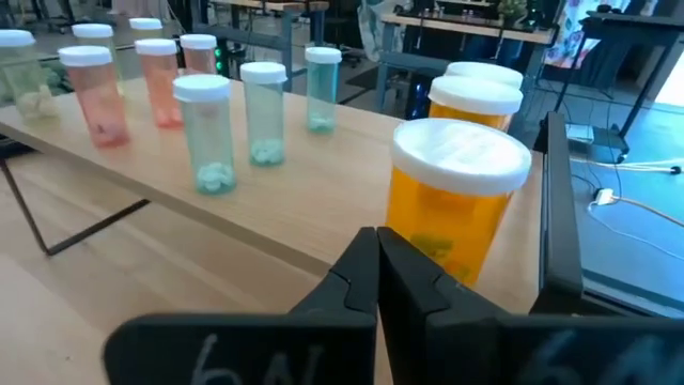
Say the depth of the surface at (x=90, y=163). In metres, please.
It's roughly 0.230 m from the lens.
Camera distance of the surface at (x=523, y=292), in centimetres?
Approximately 14.7 cm.
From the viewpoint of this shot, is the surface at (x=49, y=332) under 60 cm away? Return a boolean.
True
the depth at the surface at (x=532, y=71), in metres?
I'd say 2.894 m.
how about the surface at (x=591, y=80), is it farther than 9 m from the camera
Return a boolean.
False
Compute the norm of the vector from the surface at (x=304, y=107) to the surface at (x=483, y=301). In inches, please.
Somewhere around 11.7 in.
